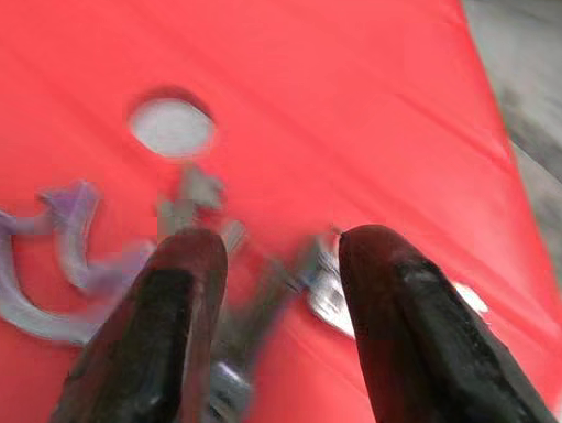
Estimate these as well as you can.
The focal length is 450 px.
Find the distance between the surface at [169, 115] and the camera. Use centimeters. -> about 15.6 centimeters
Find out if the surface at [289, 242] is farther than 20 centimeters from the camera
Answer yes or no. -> no
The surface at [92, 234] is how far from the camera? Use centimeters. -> about 13.0 centimeters
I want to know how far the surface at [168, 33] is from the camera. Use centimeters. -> about 16.7 centimeters
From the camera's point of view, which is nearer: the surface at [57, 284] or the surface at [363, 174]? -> the surface at [57, 284]
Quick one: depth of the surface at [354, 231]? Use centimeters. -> about 11.2 centimeters
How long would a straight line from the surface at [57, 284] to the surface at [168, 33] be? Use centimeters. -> about 10.0 centimeters
